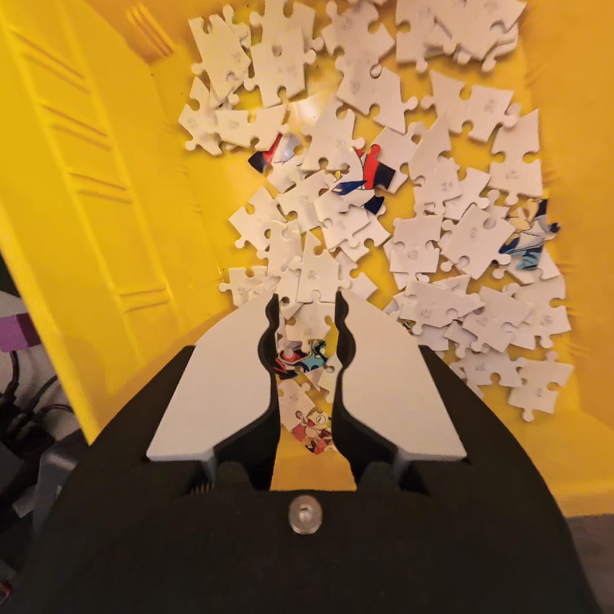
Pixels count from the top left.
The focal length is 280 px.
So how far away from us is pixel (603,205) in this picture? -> Approx. 120 millimetres.
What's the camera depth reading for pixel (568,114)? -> Approx. 124 millimetres.
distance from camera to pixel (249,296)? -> Approx. 171 millimetres.
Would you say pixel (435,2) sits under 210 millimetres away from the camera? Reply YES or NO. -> YES.
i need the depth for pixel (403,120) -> Approx. 147 millimetres.
